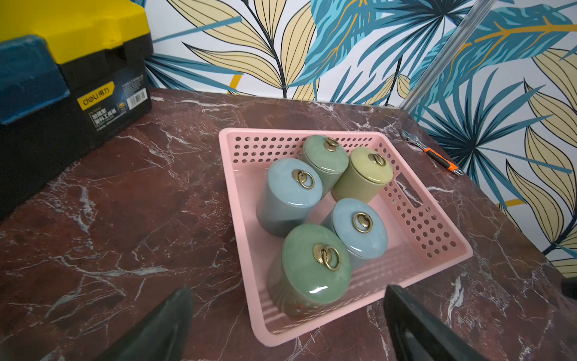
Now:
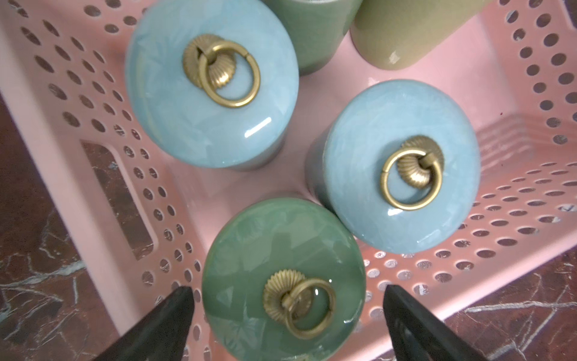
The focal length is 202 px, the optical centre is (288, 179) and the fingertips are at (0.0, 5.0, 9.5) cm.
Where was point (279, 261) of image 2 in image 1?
[318, 240]
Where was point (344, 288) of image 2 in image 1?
[343, 257]
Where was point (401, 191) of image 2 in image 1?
[360, 226]
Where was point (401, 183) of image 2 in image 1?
[359, 223]
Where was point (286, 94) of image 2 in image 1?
[319, 192]
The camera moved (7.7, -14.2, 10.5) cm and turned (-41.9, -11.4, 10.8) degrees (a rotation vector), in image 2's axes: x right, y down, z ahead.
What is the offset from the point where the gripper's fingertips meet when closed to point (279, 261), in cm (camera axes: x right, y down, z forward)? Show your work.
In image 1: (318, 240)
Lens distortion: small
Without the rotation = (318, 240) rotated by (41.9, 11.4, -10.8) degrees = (363, 71)
Parallax in y = 71 - 261 = -190 px
Pixels from centre = 71 - 179 = -108 px
Depth = (focal length * move down - pixels from centre * move ahead) / parallax = (202 * (-14.2) - (-108) * 10.5) / (-190) = (-2868.4 - (-1134)) / (-190) = -1734.4 / (-190) = 9.1 cm
Right of the camera: about -0.4 cm
Down from the camera: about 3.5 cm
From the fingertips = (right, down, depth) - fingertips = (-0.4, 3.5, 9.1) - (0.0, 5.0, 9.5) = (-0.4, -1.5, -0.4) cm
Between the fingers? maybe
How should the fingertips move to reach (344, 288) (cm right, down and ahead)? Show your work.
In image 1: (343, 257)
Lens distortion: small
Without the rotation = (343, 257) rotated by (41.9, 11.4, -10.8) degrees = (392, 85)
Parallax in y = 85 - 288 = -203 px
Pixels from centre = 85 - 179 = -94 px
Depth = (focal length * move down - pixels from centre * move ahead) / parallax = (202 * (-14.2) - (-94) * 10.5) / (-203) = (-2868.4 - (-987)) / (-203) = -1881.4 / (-203) = 9.3 cm
Right of the camera: about 2.6 cm
Down from the camera: about 4.7 cm
From the fingertips = (right, down, depth) - fingertips = (2.6, 4.7, 9.3) - (0.0, 5.0, 9.5) = (2.6, -0.3, -0.2) cm
Between the fingers? maybe
